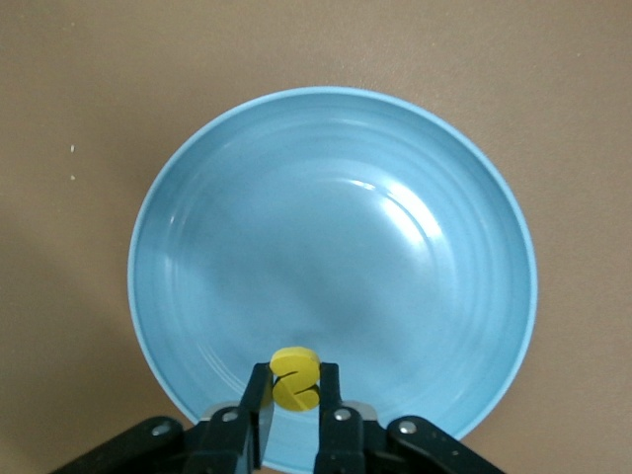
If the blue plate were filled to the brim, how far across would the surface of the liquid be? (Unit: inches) 7.3
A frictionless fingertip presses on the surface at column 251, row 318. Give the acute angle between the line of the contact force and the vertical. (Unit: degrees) 3
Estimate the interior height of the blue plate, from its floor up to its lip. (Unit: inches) 0.8
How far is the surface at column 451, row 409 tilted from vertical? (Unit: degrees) 48
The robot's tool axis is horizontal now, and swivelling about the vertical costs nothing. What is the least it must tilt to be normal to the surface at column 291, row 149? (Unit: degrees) 68
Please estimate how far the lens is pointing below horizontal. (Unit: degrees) 79
